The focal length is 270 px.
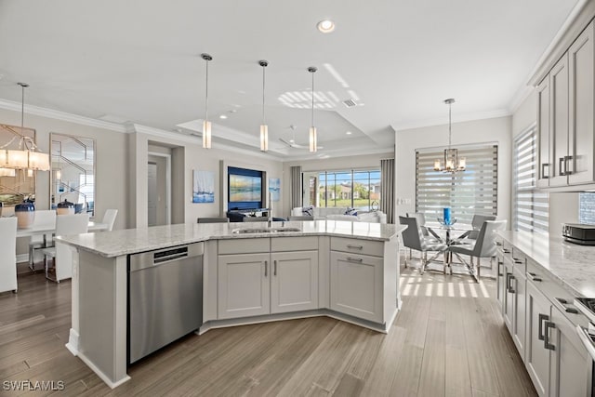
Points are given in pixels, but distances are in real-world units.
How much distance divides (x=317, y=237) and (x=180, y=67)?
2.49m

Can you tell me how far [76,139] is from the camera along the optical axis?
4918mm

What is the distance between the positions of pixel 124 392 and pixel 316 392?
1127 mm

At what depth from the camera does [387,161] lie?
806 centimetres

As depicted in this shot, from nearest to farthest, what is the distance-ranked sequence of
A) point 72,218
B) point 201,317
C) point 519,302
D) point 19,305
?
point 519,302 < point 201,317 < point 19,305 < point 72,218

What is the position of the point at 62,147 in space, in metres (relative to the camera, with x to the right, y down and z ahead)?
(-4.12, -0.90, 4.75)

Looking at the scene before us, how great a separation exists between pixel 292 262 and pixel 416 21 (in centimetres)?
232

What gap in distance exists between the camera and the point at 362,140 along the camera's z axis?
7.74m

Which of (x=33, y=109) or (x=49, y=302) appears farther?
(x=33, y=109)

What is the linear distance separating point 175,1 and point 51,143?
165 inches

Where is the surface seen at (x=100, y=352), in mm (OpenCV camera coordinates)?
(-1260, 989, 1736)

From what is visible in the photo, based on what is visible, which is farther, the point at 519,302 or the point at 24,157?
the point at 24,157

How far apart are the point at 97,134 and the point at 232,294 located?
15.8ft

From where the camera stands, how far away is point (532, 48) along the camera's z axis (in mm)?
2684

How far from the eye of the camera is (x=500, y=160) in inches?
180

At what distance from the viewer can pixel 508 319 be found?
2.10 metres

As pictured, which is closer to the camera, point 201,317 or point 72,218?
point 201,317

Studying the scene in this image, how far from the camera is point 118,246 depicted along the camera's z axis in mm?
1734

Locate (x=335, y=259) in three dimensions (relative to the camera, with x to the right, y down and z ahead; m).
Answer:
(0.35, 0.56, 2.49)

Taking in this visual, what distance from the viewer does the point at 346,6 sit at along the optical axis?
82.5 inches

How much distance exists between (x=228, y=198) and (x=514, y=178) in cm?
643

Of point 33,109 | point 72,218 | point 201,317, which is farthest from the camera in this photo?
point 33,109

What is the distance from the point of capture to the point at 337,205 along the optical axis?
9438 mm
